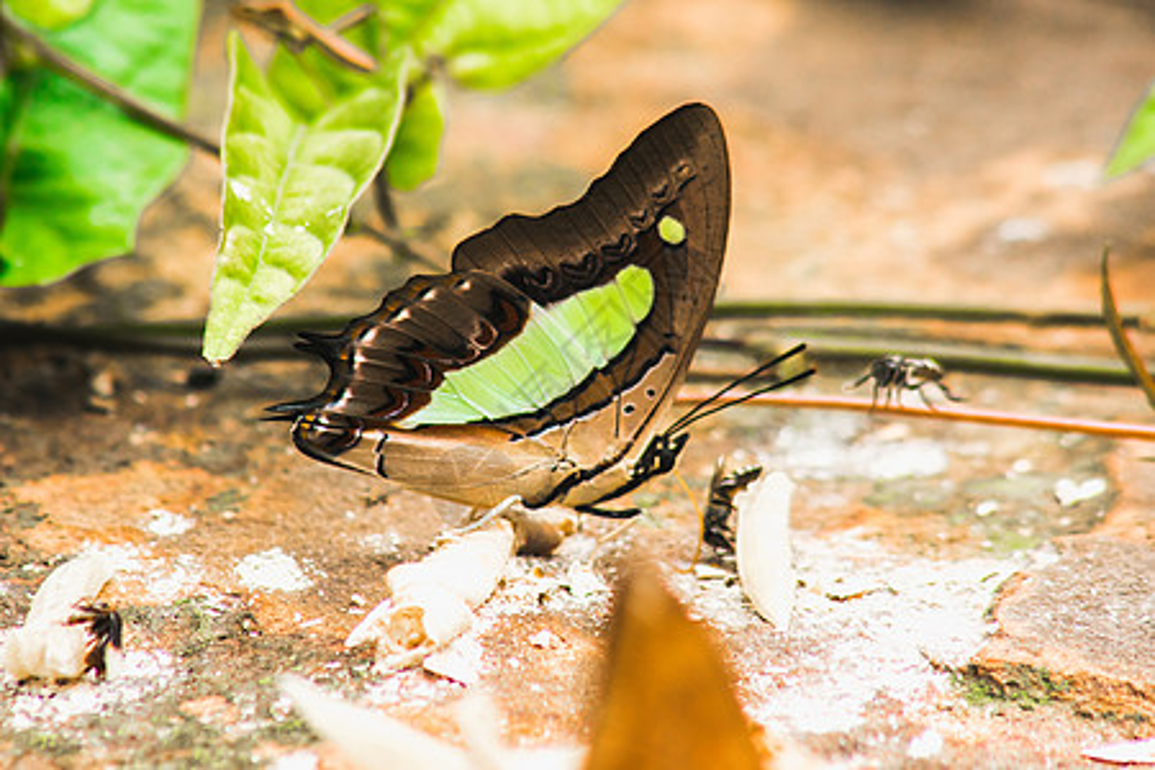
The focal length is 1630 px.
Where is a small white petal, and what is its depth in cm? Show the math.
Pixel: (766, 547)
Edges: (763, 478), (778, 630)
Size in pixels = √((778 − 763)² + (630 − 478)²) = 153 px
Physical size ≈ 1.9 cm
Depth = focal length × physical size / size in pixels = 1630 × 1.9 / 153 = 20.2 cm
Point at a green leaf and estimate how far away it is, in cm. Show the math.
Pixel: (291, 178)
Edges: (214, 363), (337, 65)
Size in pixels = √((337 − 214)² + (363 − 65)²) = 322 px
Physical size ≈ 4.1 cm
Depth = focal length × physical size / size in pixels = 1630 × 4.1 / 322 = 20.8 cm
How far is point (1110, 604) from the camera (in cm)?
19.9
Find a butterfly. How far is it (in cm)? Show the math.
Pixel: (540, 340)
Edges: (355, 468), (725, 201)
Size in pixels = √((725 − 355)² + (468 − 201)²) = 456 px
Physical size ≈ 5.6 cm
Depth = focal length × physical size / size in pixels = 1630 × 5.6 / 456 = 20.0 cm
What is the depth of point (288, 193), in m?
0.206
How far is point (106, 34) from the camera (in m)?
0.254
